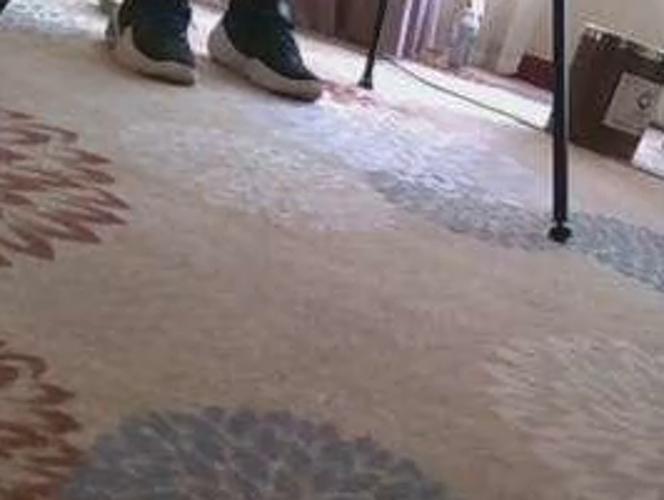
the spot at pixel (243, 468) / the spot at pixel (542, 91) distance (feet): 9.0
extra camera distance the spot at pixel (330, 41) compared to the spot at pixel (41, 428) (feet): 7.0
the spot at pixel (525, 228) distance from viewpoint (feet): 4.3
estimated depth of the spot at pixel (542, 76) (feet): 10.9
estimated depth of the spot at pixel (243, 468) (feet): 1.9
